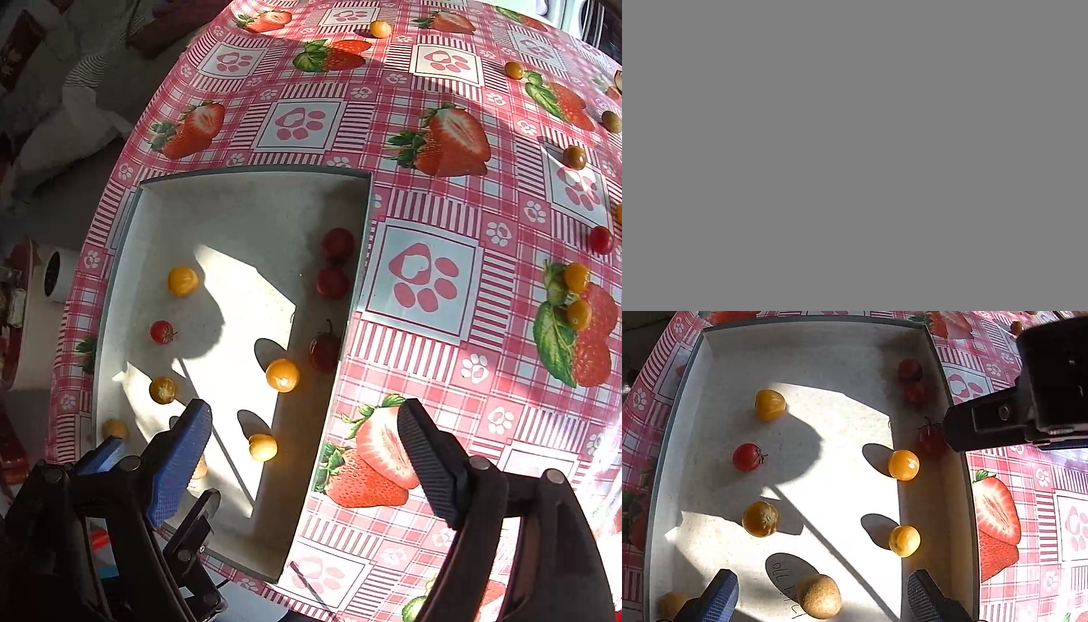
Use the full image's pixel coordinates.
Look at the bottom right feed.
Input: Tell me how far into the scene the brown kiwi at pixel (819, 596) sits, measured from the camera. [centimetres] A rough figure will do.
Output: I'd say 14 centimetres.
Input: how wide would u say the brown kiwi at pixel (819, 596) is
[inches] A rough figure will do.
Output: Maybe 1 inch.
